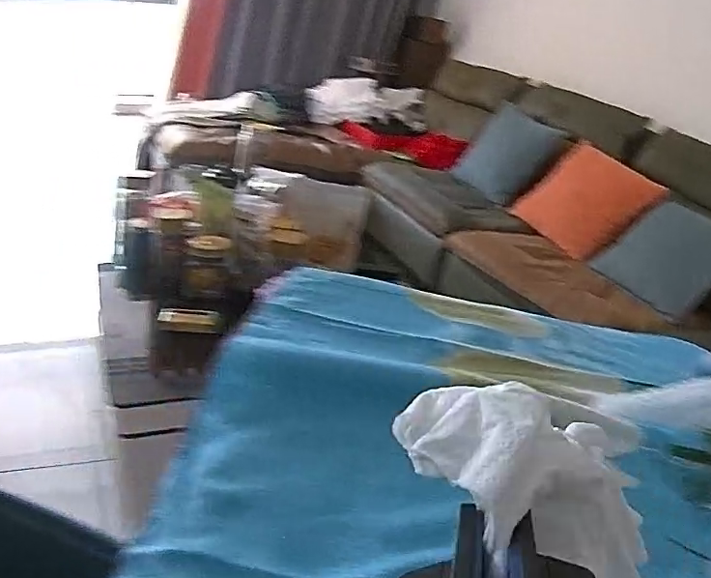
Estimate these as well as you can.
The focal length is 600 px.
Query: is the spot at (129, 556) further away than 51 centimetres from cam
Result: no
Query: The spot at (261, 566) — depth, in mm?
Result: approximately 211 millimetres
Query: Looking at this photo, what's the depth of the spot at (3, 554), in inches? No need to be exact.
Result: approximately 11 inches
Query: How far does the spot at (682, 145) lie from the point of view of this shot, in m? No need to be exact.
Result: approximately 1.85 metres
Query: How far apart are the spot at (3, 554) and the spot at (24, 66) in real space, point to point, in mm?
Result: approximately 3786 millimetres
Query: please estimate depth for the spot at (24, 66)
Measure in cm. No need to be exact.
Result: approximately 313 centimetres
